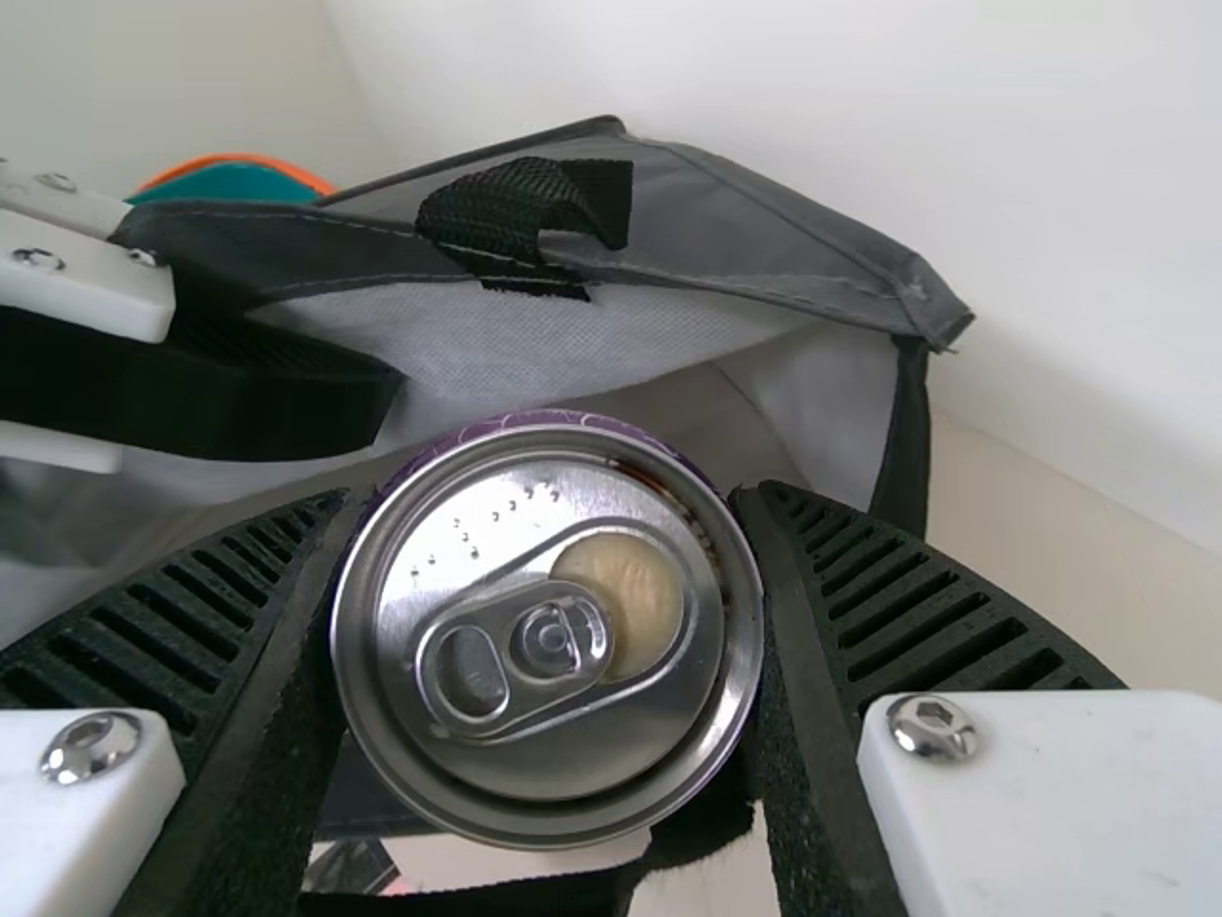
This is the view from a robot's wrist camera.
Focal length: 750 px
* **the can span across:** 2.2 inches
* **camera range to the can:** 3.7 inches
